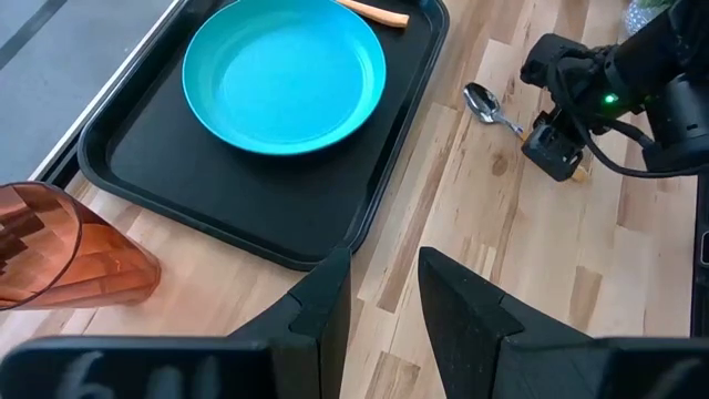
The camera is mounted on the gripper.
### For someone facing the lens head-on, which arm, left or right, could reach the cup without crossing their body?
Right.

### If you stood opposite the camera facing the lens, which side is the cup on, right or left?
Right.

